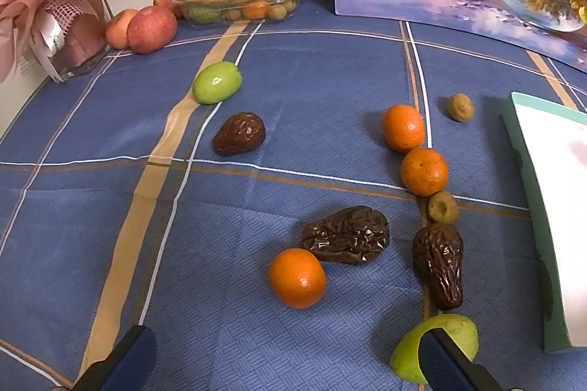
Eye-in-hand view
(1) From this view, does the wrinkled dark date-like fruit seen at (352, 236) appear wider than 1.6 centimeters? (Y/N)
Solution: Y
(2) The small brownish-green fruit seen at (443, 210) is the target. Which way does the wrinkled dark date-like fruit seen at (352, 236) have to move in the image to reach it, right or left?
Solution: Right
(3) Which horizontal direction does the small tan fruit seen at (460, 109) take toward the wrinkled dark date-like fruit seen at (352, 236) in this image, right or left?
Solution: Left
